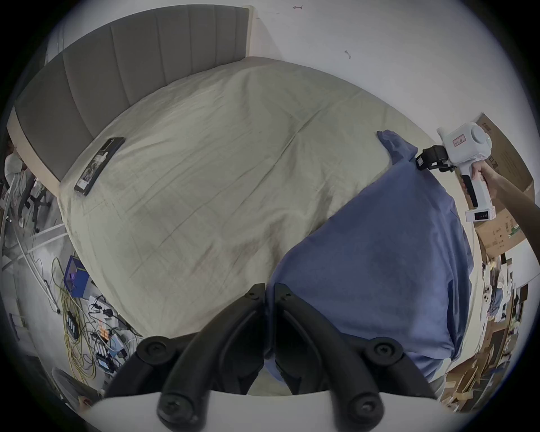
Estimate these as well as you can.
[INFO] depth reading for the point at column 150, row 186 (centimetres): 18.9
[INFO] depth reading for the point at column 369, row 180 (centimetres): 25.0
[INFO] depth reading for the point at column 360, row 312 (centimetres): 15.3
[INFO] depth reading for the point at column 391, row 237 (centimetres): 20.1
